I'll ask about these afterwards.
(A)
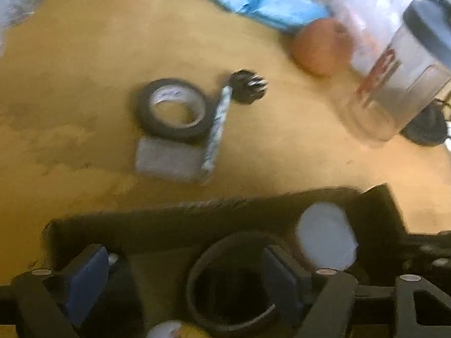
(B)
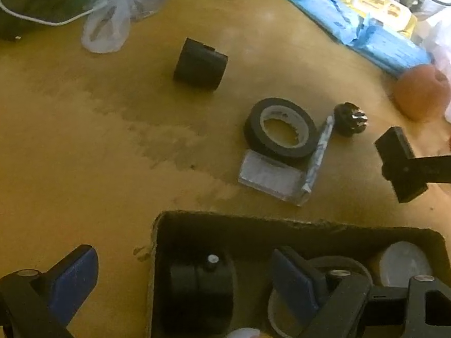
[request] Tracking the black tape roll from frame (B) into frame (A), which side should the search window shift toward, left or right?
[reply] left
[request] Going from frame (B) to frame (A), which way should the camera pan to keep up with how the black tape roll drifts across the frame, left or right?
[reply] left
